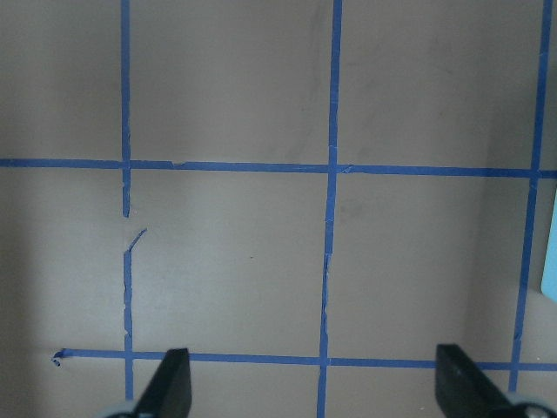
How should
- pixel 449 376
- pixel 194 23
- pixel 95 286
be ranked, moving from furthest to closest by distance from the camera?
1. pixel 95 286
2. pixel 194 23
3. pixel 449 376

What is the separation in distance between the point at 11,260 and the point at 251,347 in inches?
12.46

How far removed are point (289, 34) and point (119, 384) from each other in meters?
0.481

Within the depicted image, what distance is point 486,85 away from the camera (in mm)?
464

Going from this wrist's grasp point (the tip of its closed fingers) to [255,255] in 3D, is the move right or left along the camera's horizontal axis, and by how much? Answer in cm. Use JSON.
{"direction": "left", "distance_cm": 4.6}

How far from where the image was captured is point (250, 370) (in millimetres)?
510

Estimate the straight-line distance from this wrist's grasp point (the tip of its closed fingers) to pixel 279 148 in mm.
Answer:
343

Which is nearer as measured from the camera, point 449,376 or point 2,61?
point 449,376

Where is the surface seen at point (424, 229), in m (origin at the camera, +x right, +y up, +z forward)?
(0.169, -0.028, 0.485)

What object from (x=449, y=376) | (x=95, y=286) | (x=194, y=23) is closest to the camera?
(x=449, y=376)

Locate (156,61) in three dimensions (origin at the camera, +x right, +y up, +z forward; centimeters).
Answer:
(-14.8, 16.8, 46.7)

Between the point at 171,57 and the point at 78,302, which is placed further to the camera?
the point at 78,302

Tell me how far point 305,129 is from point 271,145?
45 millimetres

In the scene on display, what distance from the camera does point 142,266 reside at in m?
0.496

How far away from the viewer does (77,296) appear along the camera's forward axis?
1.646 ft

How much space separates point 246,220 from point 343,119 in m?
0.166

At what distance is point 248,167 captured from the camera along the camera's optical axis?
1.575ft

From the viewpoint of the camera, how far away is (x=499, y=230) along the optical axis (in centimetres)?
48.4

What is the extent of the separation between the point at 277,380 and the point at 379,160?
30.3 cm

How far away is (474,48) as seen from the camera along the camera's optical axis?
0.460 meters

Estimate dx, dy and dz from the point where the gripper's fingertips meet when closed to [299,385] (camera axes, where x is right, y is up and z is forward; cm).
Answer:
(1.0, -16.7, 35.1)

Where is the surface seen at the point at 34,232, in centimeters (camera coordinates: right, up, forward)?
(-30.7, -3.3, 49.3)

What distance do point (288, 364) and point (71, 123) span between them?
39.6 centimetres

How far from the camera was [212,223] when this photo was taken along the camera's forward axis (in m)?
0.488

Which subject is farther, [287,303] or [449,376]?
[287,303]

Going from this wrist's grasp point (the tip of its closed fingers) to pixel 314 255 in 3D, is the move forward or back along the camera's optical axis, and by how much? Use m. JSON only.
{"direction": "forward", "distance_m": 0.331}

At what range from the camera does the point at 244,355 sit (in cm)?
50.8
